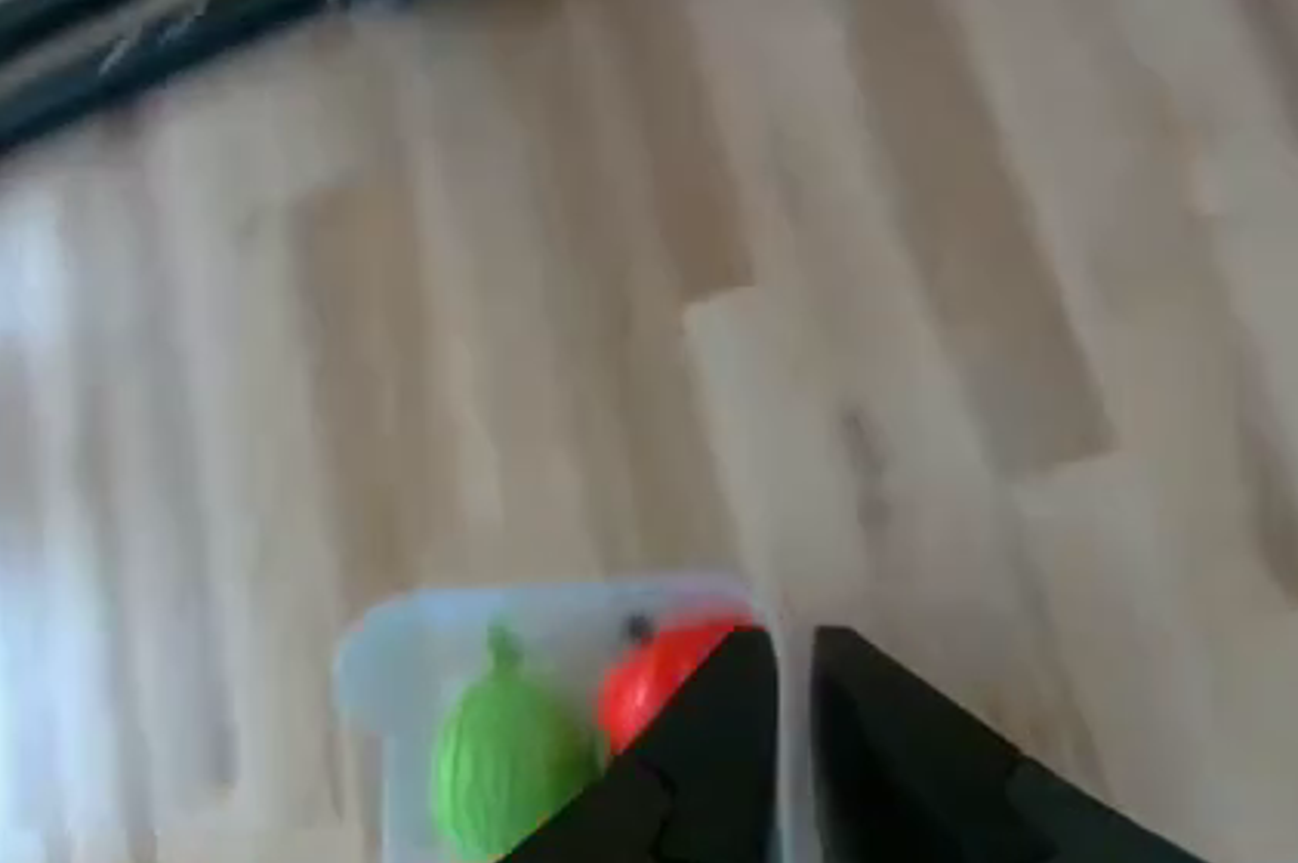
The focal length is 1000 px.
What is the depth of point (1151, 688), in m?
0.320
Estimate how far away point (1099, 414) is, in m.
0.341
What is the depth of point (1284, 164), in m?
0.339
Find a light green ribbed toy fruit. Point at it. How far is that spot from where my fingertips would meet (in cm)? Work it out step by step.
Where the fingertips would meet: pixel (809, 680), depth ~ 11.0 cm
Light green ribbed toy fruit: pixel (513, 747), depth ~ 32.8 cm
Ahead = object depth - fingertip depth = 32.8 - 11.0 = 21.8 cm
Right of the fingertips ~ -7.7 cm
Down from the fingertips ~ 6.0 cm
Straight-line distance = sqrt(ahead**2 + right**2 + down**2) = sqrt(21.8**2 + (-7.7)**2 + 6.0**2) = 23.9 cm
